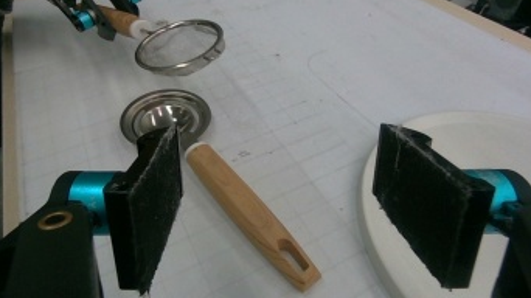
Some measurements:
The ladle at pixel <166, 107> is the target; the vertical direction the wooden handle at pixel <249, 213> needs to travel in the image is up.
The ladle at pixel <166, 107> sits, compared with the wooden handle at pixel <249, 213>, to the left in the photo.
